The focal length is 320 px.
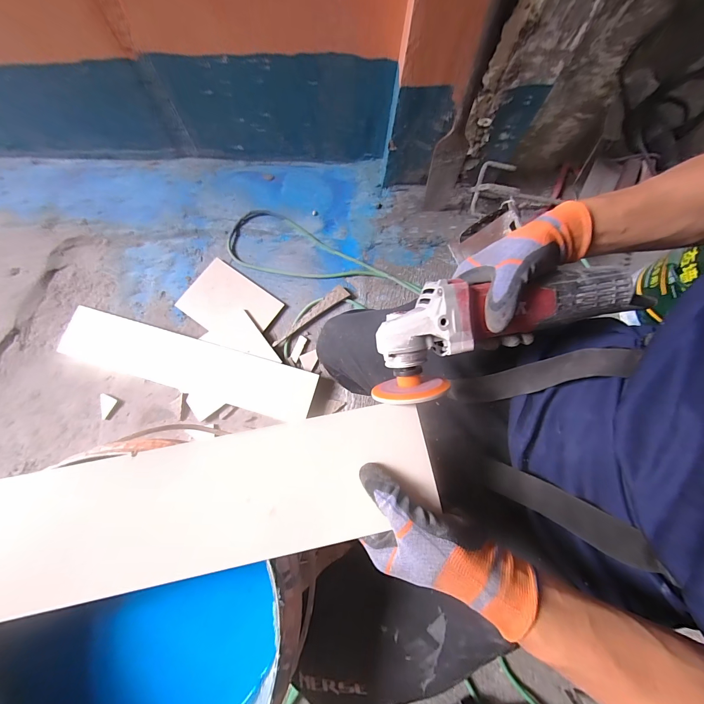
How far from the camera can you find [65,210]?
713 mm

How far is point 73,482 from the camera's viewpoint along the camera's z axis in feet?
0.910

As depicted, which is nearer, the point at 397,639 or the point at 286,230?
the point at 397,639

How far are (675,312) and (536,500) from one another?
0.215m

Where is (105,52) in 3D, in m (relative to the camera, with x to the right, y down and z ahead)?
(-0.435, -0.529, 0.564)

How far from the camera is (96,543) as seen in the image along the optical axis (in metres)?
0.267

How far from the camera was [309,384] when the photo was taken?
0.636 metres

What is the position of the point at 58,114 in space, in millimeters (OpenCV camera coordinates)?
(-584, -474, 637)

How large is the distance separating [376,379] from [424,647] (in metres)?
0.316

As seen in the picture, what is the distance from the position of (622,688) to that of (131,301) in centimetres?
87.8

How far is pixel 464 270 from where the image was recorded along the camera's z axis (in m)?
0.322

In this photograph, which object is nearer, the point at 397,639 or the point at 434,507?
the point at 434,507

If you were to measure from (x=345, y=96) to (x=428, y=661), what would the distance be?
87.5 cm

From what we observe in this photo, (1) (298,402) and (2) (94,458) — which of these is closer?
(2) (94,458)

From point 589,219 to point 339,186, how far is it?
622 millimetres

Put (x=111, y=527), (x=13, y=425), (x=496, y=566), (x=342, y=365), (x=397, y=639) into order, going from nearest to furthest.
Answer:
(x=496, y=566) < (x=111, y=527) < (x=397, y=639) < (x=342, y=365) < (x=13, y=425)

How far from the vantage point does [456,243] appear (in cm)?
72.7

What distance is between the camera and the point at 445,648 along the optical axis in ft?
1.059

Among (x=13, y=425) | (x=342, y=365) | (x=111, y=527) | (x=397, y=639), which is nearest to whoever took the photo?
(x=111, y=527)

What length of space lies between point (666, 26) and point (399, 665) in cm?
97.8

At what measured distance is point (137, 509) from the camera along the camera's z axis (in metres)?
0.276

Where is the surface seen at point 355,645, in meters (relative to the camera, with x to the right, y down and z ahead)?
(0.003, 0.319, 0.348)

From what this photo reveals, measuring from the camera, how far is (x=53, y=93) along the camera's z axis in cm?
59.4
